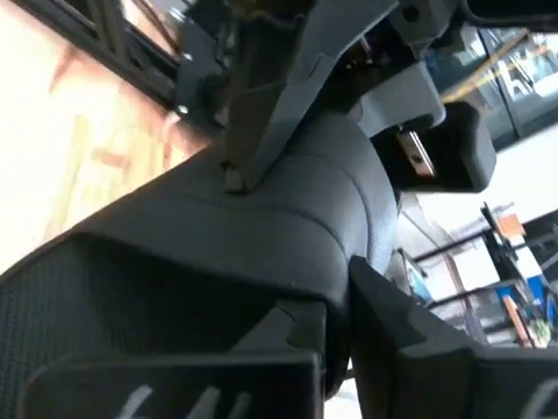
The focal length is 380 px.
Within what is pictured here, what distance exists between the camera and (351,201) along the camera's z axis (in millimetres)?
118

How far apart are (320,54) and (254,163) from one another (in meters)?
0.039

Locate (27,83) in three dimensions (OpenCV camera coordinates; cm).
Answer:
(-21.3, -10.7, 33.0)

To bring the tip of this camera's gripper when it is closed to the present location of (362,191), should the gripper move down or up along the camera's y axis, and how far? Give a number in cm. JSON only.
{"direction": "up", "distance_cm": 2.5}

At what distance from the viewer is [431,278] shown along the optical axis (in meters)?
3.723

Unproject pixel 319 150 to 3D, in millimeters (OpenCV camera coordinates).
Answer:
(14, -19, 124)

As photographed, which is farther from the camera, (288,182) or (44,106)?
(44,106)

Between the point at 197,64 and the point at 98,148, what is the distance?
215 millimetres

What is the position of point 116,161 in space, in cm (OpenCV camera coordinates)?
(-15.4, -4.6, 36.9)

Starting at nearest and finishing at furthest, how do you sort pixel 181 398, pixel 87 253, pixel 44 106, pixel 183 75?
pixel 181 398 → pixel 87 253 → pixel 44 106 → pixel 183 75

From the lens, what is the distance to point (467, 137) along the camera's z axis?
0.148 meters

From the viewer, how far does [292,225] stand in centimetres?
10.4

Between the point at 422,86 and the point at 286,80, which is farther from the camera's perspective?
the point at 422,86

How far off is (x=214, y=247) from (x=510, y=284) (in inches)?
135.00

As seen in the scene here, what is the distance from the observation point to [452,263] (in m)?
3.717

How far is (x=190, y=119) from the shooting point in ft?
1.503

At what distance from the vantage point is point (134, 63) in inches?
16.41

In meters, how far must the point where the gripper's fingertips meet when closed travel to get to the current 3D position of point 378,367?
0.043

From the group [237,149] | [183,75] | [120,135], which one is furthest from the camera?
[183,75]

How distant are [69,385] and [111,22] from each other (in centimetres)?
41.9

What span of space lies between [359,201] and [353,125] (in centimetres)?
3.3

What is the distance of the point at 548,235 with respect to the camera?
107.64 inches

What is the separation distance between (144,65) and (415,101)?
0.368 meters

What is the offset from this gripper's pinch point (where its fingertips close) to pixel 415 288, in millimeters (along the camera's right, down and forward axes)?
(1200, 678, 3155)

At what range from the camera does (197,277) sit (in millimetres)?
97

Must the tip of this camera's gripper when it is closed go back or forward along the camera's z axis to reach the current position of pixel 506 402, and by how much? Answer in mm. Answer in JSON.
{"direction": "back", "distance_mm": 73}

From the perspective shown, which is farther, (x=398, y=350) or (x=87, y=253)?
(x=87, y=253)
